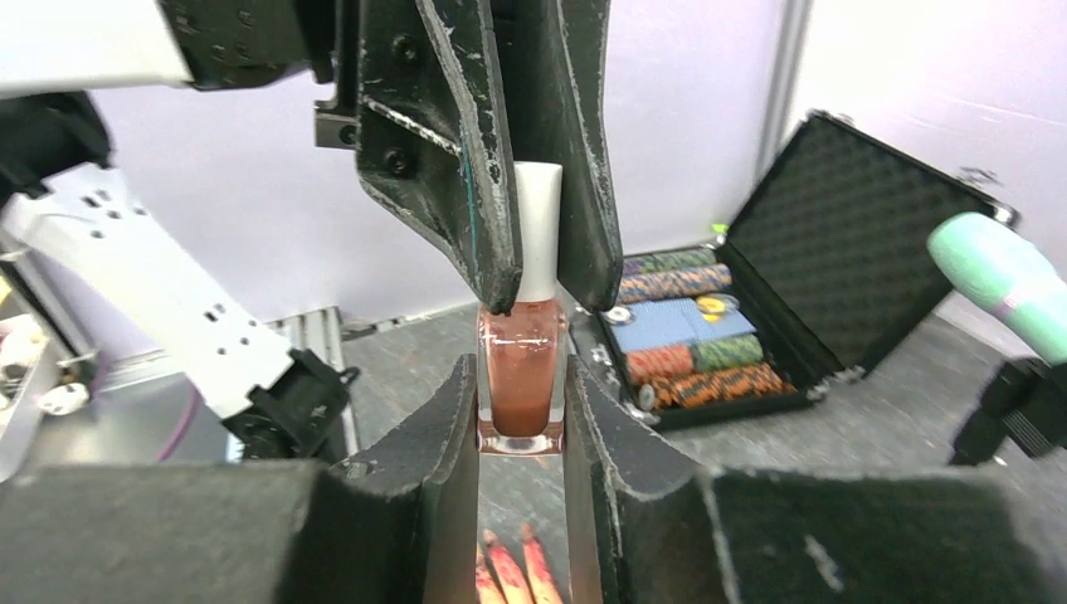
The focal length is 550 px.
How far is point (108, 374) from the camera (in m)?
0.672
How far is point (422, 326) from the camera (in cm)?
72.5
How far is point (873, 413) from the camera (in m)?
0.554
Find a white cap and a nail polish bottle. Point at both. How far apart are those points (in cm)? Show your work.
White cap: pixel (539, 176), depth ~ 11.2 cm
Nail polish bottle: pixel (524, 334), depth ~ 11.6 cm
Difference in the image plane ~ 3.3 cm
Depth difference = 11.6 - 11.2 = 0.4 cm
Total distance = sqrt(difference in the image plane**2 + depth difference**2) = sqrt(3.3**2 + 0.4**2) = 3.3 cm
